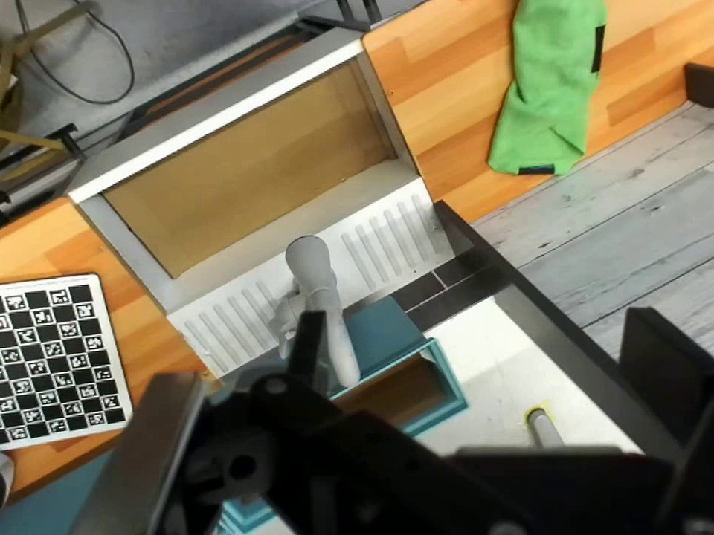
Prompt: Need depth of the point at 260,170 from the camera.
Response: 68.3 centimeters, roughly.

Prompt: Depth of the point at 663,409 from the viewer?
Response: 13.5 centimeters from the camera.

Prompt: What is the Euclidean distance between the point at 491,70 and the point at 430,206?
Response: Roughly 16.3 centimeters.

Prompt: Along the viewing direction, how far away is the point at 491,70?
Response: I'd say 55.5 centimeters.

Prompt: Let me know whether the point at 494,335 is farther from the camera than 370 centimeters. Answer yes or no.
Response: no

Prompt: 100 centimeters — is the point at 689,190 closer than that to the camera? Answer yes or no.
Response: yes

